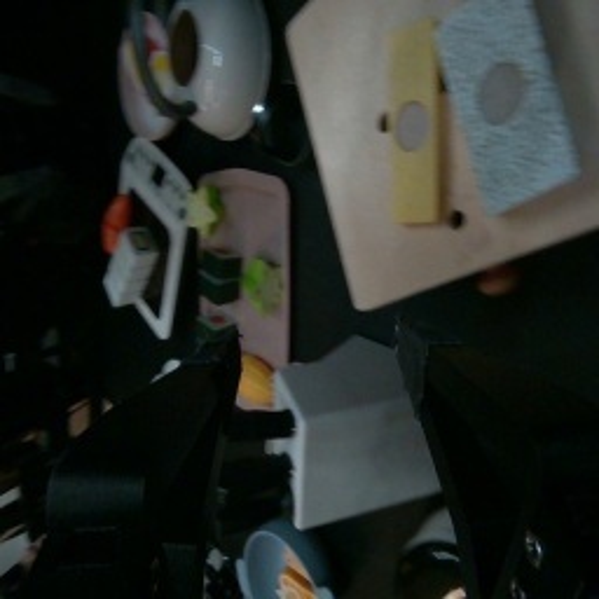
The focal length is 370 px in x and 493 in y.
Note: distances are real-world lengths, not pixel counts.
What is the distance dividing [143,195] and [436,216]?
436 millimetres

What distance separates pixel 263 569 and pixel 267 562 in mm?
11

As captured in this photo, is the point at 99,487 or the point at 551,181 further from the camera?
the point at 551,181

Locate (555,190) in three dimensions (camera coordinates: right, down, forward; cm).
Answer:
(11.7, -3.8, 16.6)

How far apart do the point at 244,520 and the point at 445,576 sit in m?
0.159

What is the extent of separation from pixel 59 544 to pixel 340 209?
0.651 feet

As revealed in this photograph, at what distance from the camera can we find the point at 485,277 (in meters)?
0.230

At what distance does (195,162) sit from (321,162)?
0.305 meters

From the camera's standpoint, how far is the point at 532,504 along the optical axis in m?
0.073

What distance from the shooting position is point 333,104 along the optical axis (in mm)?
229

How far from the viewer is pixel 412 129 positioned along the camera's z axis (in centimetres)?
19.2

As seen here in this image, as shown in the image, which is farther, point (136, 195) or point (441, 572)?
point (136, 195)

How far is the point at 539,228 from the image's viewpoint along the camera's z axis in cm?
17.2

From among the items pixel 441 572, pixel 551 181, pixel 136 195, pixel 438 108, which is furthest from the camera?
pixel 136 195

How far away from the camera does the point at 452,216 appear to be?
0.199 metres

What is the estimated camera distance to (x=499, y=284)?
224 mm

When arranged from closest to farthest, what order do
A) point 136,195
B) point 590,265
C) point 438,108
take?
point 438,108
point 590,265
point 136,195

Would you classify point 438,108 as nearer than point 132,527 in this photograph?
No

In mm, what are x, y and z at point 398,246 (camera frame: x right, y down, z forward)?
(59, -24, 216)

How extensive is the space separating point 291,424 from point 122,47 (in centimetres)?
47.8

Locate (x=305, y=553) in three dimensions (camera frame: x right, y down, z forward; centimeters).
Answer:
(0.7, 21.1, 40.6)

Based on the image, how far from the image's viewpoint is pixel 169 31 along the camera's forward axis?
372 millimetres

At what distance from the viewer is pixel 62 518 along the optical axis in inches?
2.75
